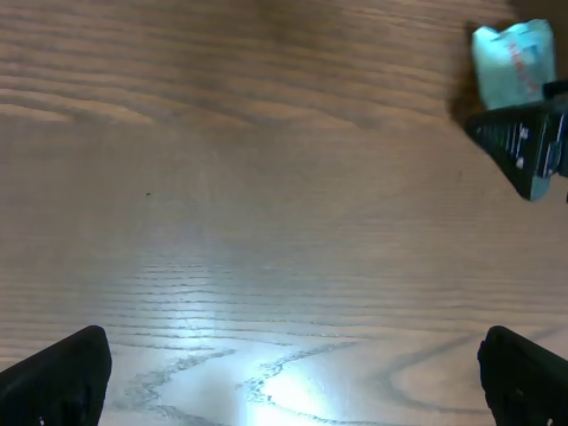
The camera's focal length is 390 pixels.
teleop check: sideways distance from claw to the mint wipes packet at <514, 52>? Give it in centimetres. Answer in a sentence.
It's 18.3 centimetres right.
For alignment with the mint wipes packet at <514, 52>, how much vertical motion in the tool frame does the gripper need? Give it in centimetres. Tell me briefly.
Should be 5.3 centimetres up.
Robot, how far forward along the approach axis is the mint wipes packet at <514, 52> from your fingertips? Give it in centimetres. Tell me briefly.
Roughly 27.0 centimetres.
